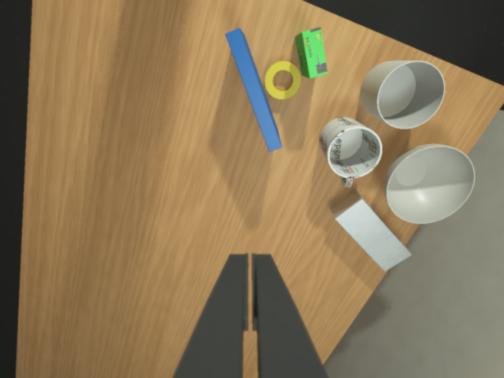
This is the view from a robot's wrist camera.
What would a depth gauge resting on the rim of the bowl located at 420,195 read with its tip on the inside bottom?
2.6 in
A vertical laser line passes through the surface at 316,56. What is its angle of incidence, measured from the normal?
0°
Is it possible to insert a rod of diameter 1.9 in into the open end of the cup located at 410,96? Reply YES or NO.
YES
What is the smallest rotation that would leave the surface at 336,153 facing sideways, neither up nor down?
89°
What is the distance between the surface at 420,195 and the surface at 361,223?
4.8 in
